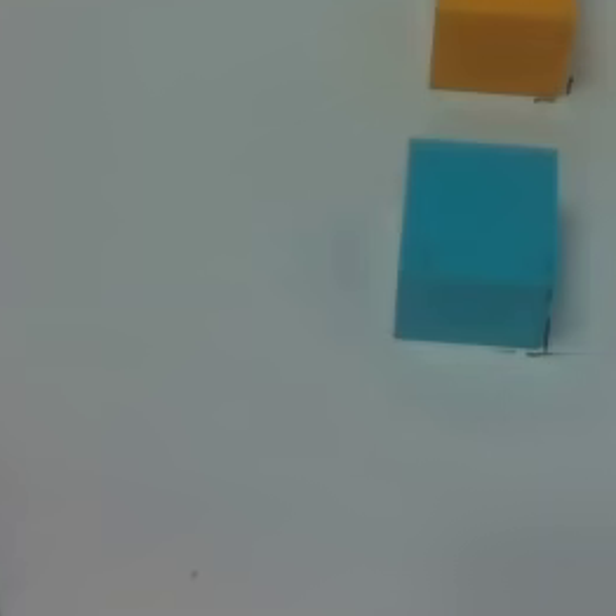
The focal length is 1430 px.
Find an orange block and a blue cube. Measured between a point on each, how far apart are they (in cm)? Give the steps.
Orange block: at (504, 15), depth ≈ 40.9 cm
Blue cube: at (478, 271), depth ≈ 36.3 cm
Offset across the image ≈ 6.9 cm
Depth offset = 40.9 − 36.3 = 4.6 cm
Distance = √(offset across the image² + depth offset²) = √(6.9² + 4.6²) = 8.3 cm
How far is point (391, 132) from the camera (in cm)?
43.2
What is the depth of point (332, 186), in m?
0.42
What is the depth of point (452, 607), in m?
0.36
